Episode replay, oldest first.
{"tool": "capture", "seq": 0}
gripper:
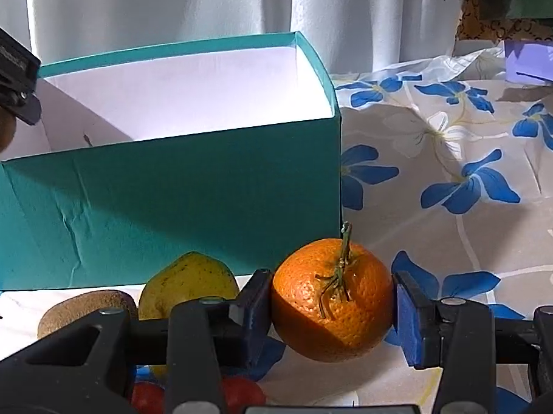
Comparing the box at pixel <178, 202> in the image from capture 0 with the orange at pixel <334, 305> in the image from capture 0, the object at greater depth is the box.
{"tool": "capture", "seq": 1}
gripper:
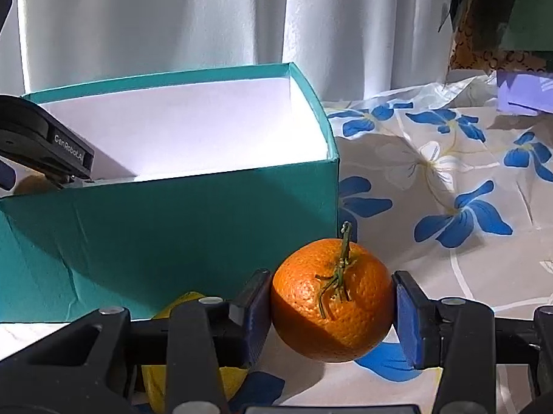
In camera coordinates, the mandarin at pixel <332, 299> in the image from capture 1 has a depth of 4.6 in.
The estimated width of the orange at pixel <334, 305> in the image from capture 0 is 1.4 in.
